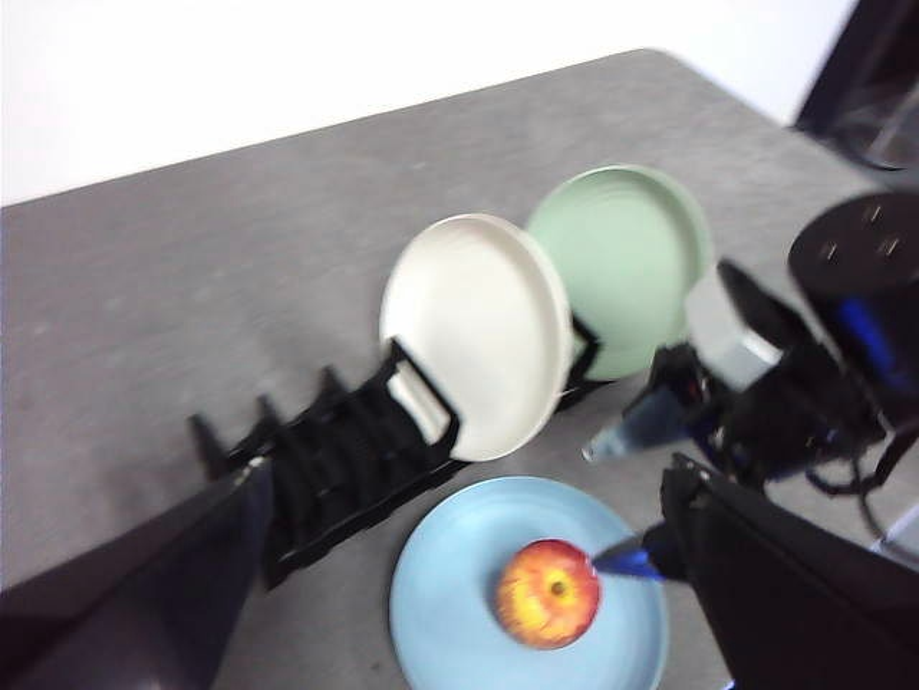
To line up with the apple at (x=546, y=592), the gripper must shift right.
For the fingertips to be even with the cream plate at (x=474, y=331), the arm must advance 0.42 m.
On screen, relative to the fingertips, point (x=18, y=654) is lower.
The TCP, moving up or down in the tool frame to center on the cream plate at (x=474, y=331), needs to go 0.11 m down.
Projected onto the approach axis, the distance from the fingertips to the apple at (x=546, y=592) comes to 0.25 m.
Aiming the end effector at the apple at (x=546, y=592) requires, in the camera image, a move down.
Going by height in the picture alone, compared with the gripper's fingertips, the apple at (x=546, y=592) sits lower.
